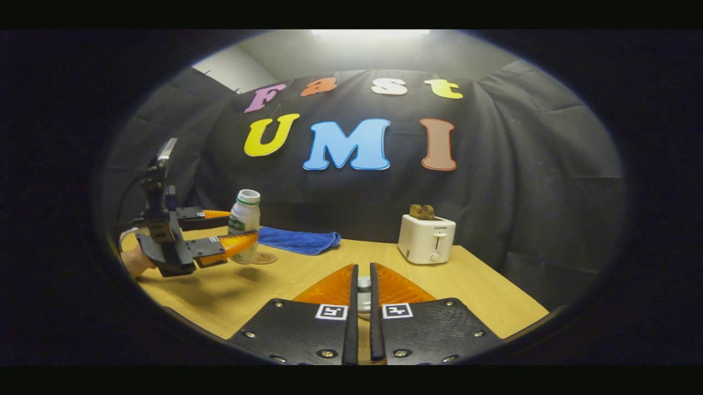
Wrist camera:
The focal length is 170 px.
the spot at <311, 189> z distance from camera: 70 centimetres
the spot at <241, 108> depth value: 66 centimetres
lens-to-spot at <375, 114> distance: 62 centimetres
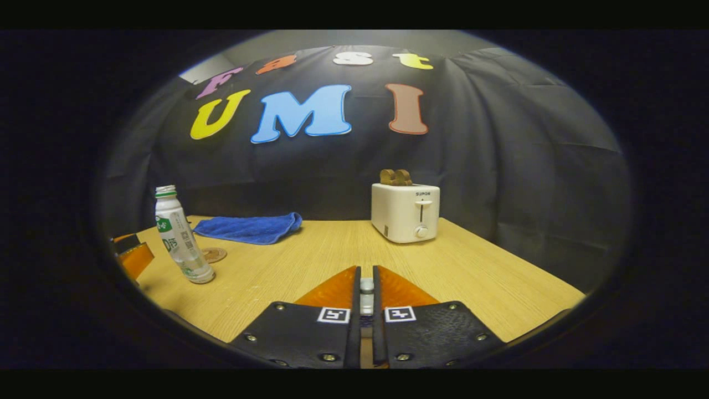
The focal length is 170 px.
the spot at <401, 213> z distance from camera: 37 centimetres
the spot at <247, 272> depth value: 23 centimetres
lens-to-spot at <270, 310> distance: 6 centimetres
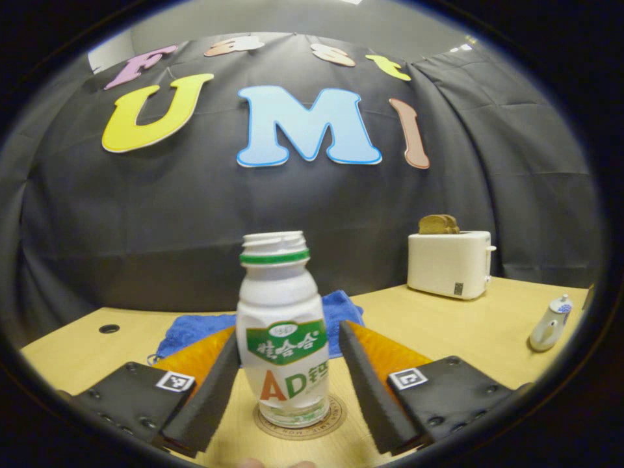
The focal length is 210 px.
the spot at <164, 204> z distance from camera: 39 centimetres
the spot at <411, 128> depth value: 61 centimetres
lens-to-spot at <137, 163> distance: 36 centimetres
